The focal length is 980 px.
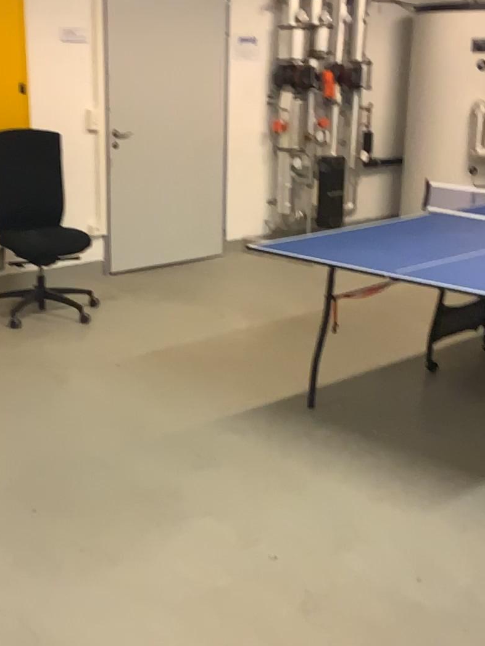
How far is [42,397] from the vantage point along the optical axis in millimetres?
4506

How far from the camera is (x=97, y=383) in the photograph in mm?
4712

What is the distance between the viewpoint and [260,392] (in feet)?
15.3

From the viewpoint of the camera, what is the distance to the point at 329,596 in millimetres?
2926

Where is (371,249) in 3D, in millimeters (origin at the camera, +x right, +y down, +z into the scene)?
(542, -311, 4155)

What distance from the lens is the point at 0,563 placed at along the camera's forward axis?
9.97 feet

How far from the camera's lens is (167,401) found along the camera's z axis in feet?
14.8

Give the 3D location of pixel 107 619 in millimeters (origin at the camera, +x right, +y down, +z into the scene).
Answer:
(-382, 838, 2763)

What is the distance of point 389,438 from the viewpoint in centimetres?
416

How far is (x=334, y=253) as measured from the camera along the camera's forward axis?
4091mm

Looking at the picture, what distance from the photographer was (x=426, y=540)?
129 inches
